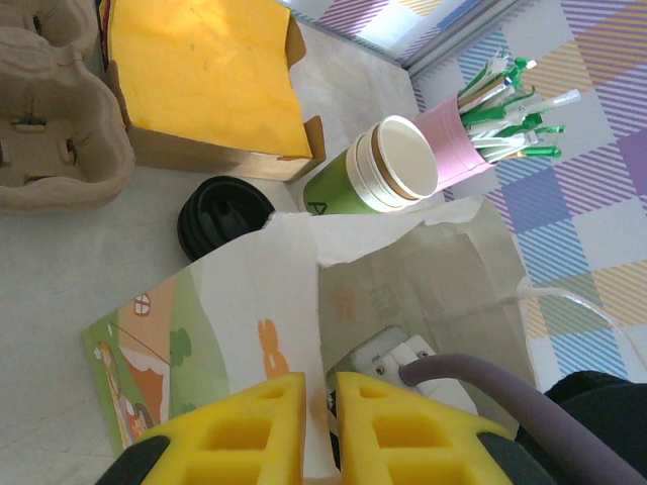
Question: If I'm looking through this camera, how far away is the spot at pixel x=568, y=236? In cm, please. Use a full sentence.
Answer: The spot at pixel x=568, y=236 lies at roughly 62.2 centimeters from the camera.

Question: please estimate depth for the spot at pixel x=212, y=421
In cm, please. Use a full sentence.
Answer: The range from the camera to the spot at pixel x=212, y=421 is 6.9 centimeters.

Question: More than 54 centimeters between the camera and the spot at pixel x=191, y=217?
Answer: No

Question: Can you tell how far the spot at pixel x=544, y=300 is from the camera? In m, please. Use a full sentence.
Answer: From where the picture was taken, the spot at pixel x=544, y=300 is about 0.649 meters away.

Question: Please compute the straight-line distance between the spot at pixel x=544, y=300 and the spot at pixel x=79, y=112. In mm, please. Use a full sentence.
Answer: The estimated distance from the spot at pixel x=79, y=112 to the spot at pixel x=544, y=300 is 684 millimeters.

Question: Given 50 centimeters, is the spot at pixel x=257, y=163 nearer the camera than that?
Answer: Yes

